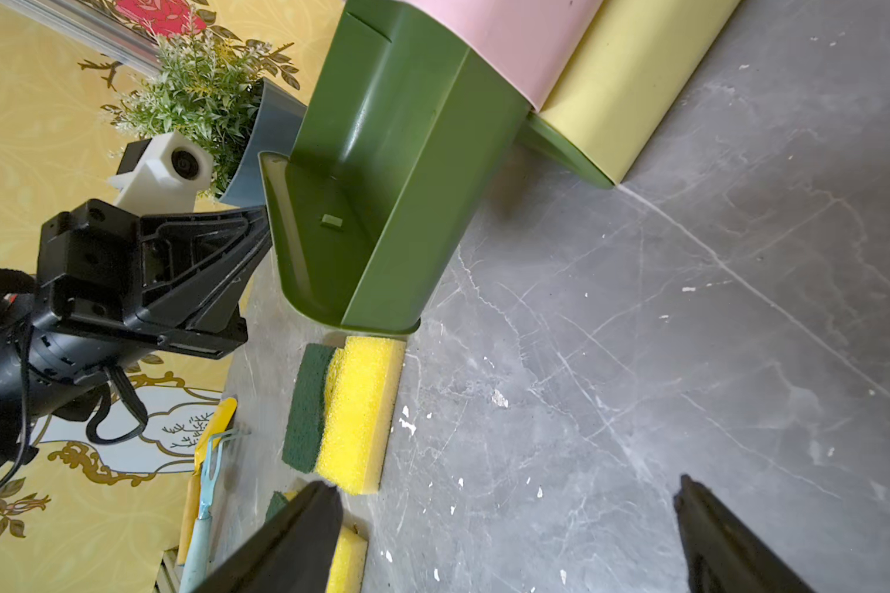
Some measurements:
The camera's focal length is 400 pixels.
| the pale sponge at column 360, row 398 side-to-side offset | left: 118 mm |
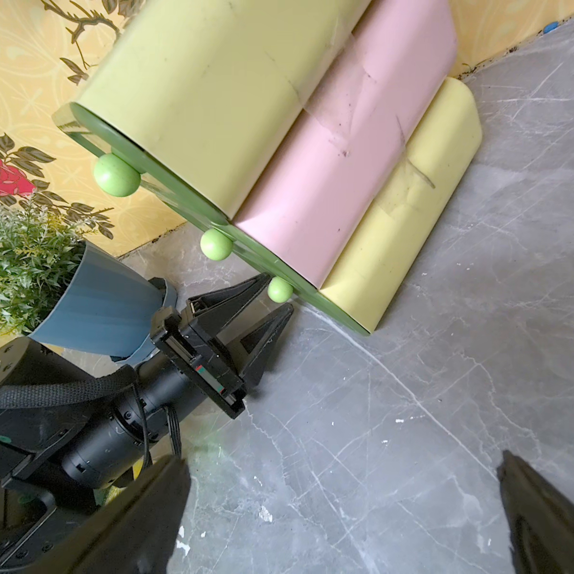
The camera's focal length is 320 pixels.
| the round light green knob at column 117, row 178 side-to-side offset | left: 131 mm |
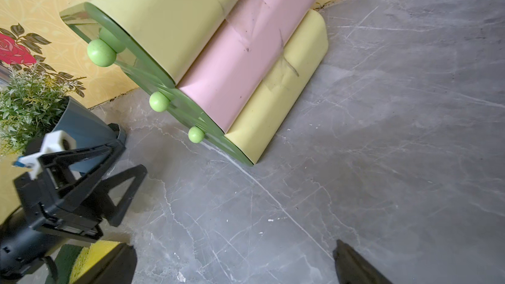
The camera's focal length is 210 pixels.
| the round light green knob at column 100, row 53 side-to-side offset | left: 123 mm |
